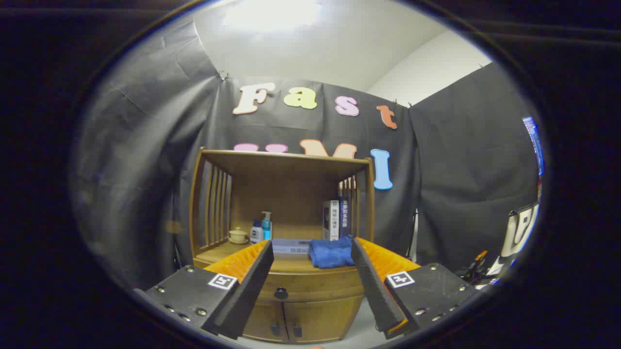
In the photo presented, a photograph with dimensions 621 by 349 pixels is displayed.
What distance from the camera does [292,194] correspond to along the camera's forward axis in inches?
29.87

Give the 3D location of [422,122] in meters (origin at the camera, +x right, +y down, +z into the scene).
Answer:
(1.009, -0.624, 1.144)

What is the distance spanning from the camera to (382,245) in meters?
0.90

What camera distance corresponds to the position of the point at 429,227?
0.89 metres

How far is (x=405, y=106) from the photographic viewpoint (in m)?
1.37

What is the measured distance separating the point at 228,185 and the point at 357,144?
2.737ft

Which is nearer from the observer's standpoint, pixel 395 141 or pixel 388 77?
pixel 395 141

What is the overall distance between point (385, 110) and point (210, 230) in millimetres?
1609

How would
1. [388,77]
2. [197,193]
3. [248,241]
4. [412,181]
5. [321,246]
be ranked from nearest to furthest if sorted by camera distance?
[197,193], [321,246], [248,241], [412,181], [388,77]

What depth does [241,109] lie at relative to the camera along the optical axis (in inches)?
34.86

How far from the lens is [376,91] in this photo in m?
2.05

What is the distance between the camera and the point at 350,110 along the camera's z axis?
1108 mm

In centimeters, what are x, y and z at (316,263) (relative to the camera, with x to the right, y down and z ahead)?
(0.5, 26.5, 38.8)

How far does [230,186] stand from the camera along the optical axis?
26.92 inches

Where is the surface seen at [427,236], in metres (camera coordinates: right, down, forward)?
(0.829, 0.469, 0.879)

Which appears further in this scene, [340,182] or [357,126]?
[357,126]

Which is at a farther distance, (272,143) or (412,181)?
(412,181)

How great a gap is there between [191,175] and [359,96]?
145.6 centimetres

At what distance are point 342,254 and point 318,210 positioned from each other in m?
0.37

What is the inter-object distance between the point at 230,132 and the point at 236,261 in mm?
962

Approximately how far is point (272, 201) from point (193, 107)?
0.85m

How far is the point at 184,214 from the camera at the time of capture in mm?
606

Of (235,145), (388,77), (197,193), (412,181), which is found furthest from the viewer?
(388,77)
